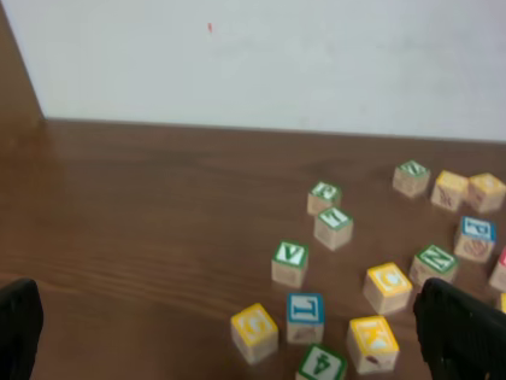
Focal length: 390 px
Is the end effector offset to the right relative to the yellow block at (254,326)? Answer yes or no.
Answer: No.
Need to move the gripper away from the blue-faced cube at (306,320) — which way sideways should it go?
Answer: Left.
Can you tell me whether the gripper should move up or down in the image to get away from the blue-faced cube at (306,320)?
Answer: Up.
